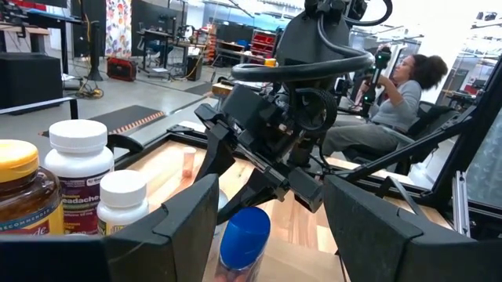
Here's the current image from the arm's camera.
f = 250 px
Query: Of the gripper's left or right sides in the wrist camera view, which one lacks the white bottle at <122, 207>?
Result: right
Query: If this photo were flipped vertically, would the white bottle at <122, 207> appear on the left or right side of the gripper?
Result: left
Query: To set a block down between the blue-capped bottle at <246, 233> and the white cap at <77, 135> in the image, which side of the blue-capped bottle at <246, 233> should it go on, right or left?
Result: left
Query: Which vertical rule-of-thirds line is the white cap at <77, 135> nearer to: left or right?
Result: left
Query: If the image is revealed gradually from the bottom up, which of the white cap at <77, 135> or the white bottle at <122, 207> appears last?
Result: the white cap
